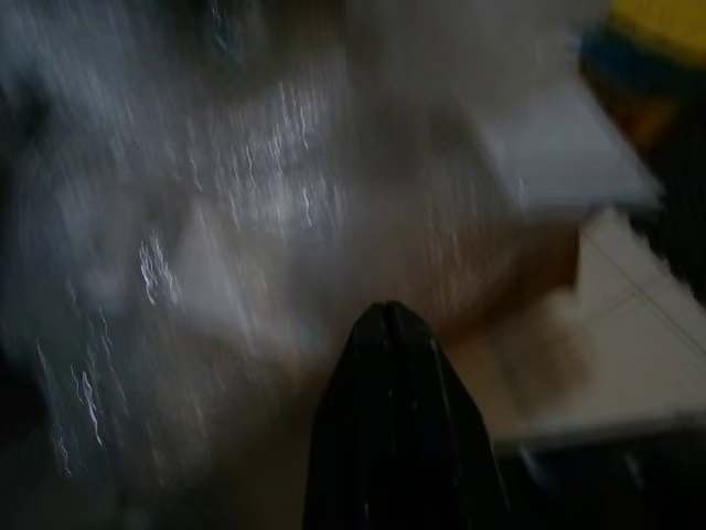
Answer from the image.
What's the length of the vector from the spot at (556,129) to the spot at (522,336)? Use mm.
449 millimeters
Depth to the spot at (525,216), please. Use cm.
35.3 centimeters
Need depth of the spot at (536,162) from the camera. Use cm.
38.2 centimeters
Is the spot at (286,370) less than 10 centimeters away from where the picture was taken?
No
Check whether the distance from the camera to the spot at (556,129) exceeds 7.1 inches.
Yes
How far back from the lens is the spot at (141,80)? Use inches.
12.8 inches
